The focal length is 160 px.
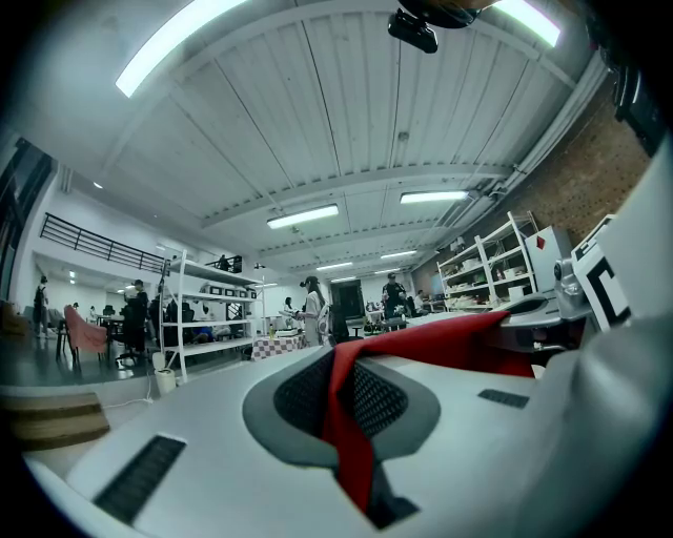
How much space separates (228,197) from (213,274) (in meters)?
1.337

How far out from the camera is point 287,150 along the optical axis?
5.378ft

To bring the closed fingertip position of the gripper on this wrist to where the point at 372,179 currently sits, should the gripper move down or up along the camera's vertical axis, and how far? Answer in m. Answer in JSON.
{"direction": "up", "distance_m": 1.328}

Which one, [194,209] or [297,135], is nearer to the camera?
[297,135]

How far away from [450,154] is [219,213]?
12.905 feet

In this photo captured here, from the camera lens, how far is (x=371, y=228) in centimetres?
395.1

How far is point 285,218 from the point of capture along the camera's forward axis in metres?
2.404

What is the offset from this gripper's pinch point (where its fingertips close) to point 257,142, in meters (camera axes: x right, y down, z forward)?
(-0.883, -1.487, 1.330)

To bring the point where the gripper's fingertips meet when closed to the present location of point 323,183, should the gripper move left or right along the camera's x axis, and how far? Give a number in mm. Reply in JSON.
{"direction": "left", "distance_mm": 162}

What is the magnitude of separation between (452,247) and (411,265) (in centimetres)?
166.3

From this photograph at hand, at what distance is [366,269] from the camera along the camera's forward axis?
534.1 cm

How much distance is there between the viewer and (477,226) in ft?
10.648

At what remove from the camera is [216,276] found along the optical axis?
253.6cm

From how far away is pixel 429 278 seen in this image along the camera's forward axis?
4.996 meters

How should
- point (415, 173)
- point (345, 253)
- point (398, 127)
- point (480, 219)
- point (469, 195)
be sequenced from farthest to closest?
point (345, 253) → point (480, 219) → point (469, 195) → point (415, 173) → point (398, 127)

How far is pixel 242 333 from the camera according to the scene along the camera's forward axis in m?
3.434

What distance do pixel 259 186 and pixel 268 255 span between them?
2.511 m

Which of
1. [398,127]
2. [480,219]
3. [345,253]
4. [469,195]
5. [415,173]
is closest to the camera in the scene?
[398,127]

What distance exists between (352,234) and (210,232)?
3302mm

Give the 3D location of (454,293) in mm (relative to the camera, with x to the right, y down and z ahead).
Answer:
(3581, 779, 4031)

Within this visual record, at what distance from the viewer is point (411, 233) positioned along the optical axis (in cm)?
431.9

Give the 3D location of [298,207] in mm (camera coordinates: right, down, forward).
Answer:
(-649, -1094, 2763)

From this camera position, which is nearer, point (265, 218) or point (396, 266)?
point (265, 218)

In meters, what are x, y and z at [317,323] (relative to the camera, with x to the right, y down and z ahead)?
(-0.222, 0.741, 2.043)

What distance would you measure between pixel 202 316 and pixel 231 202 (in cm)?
494.9

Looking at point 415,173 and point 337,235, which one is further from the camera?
point 337,235

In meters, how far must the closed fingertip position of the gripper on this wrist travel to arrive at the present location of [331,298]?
6.450
